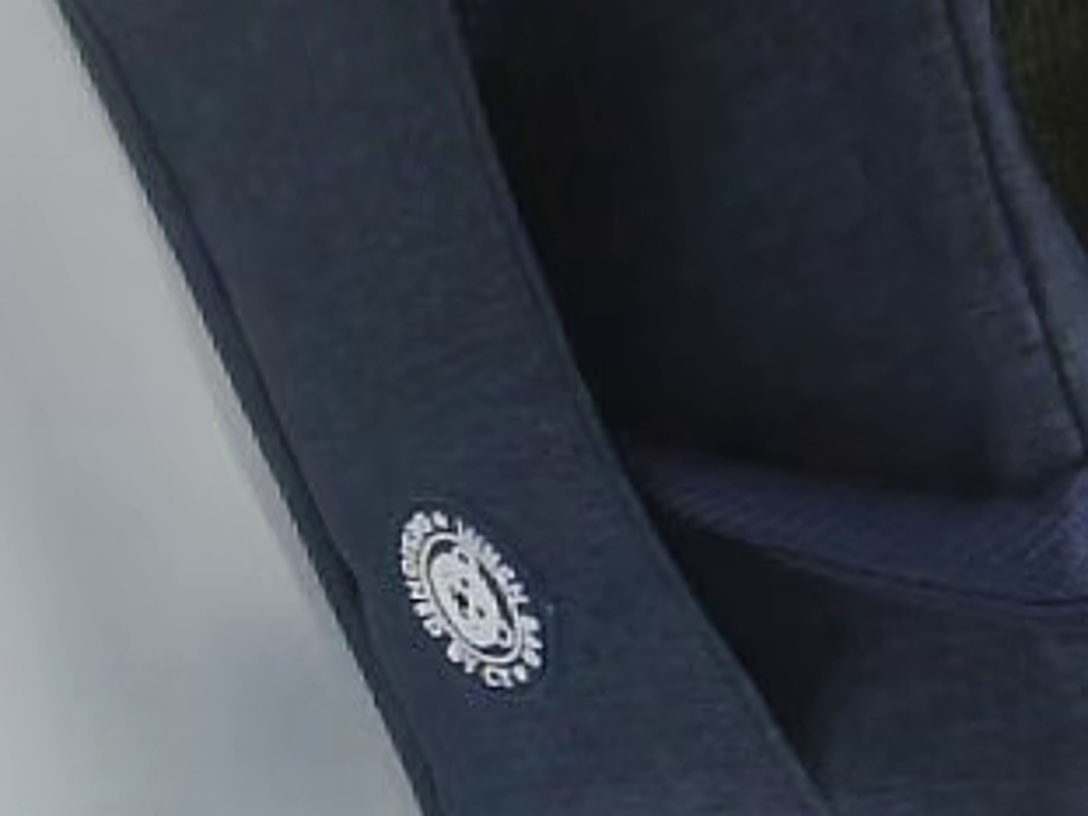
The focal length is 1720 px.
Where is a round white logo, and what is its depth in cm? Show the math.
Location: (481, 600)
Opposite edges: (404, 526), (533, 674)
Apparent span = √((533 − 404)² + (674 − 526)²) = 196 px
Physical span ≈ 3.1 cm
Depth = focal length × physical span / apparent span = 1720 × 3.1 / 196 = 27.2 cm
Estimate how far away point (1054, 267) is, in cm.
18.3
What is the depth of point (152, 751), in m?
0.287
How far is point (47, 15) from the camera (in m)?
0.285
